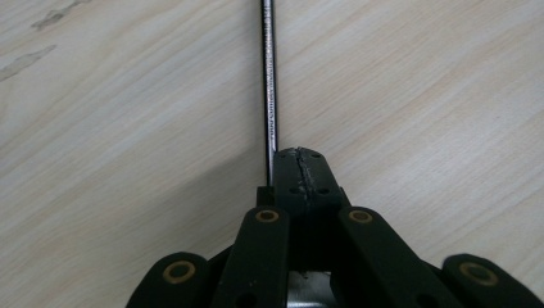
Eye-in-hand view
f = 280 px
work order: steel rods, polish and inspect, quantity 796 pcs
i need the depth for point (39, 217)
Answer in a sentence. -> Point (39, 217) sits about 11.8 cm away.
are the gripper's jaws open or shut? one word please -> shut
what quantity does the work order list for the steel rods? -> the work order lists 796 pcs.
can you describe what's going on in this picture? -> a black gripper reaches in from the bottom of the photo over a pale surface with a wood grain pattern. a thin, shiny metal rod runs from the gripper's tip up to the top edge. there are a few greyish marks on the surface near the top left.
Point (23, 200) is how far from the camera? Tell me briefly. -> Roughly 11.8 cm from the viewpoint.
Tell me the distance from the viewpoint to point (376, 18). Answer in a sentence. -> I'd estimate 13.0 cm.
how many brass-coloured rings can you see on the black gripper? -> there are four brass-coloured rings.
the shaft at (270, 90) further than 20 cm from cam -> No
